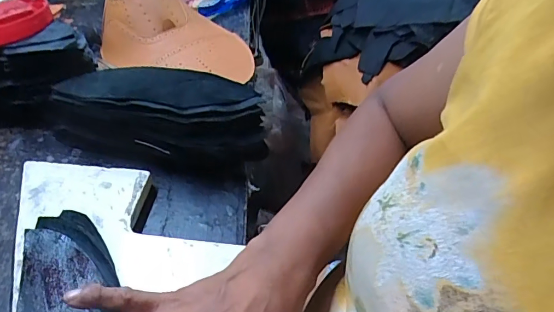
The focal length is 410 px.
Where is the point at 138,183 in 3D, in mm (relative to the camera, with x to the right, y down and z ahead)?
(-139, 27, 394)

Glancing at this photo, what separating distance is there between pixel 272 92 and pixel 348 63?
1.024 ft

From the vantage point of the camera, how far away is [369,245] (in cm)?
22.2

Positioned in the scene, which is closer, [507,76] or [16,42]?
[507,76]

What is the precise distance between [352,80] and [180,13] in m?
0.52

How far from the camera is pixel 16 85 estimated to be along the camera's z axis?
1.446ft

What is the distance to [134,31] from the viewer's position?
0.58m

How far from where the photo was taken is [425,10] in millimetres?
986

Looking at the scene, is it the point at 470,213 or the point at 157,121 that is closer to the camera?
the point at 470,213

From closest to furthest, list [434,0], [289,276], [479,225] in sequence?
1. [479,225]
2. [289,276]
3. [434,0]

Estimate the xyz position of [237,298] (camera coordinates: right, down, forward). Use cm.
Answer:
(-2.6, 9.0, 25.9)

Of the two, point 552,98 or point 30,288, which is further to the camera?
point 30,288

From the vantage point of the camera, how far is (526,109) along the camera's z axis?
0.19 m

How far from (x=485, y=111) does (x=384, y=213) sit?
66mm

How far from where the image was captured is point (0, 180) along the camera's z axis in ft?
1.37

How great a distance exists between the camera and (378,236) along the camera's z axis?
21.9 centimetres

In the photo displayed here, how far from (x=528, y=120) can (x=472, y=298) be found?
0.07m

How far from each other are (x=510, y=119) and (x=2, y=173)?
0.47 m

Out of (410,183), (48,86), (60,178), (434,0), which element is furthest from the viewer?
(434,0)

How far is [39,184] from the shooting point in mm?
386

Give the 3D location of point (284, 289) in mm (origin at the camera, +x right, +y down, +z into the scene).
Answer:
(3, 86, 268)

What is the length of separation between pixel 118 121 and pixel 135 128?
0.02 meters

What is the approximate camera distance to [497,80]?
198 millimetres
